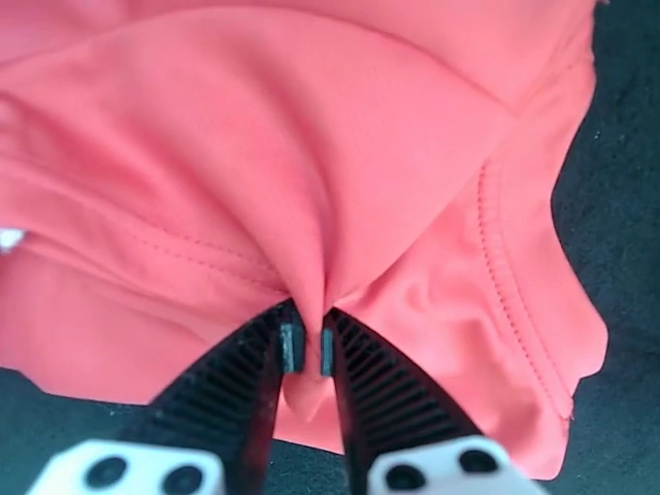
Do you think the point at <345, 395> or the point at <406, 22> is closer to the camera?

the point at <345, 395>

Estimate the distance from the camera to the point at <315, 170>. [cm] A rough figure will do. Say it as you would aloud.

fourteen centimetres

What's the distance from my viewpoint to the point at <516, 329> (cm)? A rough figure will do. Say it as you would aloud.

sixteen centimetres

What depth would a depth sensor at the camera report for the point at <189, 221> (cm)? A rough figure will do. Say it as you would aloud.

fifteen centimetres

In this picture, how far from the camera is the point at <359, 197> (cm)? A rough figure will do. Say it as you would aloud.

fourteen centimetres

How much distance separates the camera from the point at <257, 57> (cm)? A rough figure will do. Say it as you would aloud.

thirteen centimetres

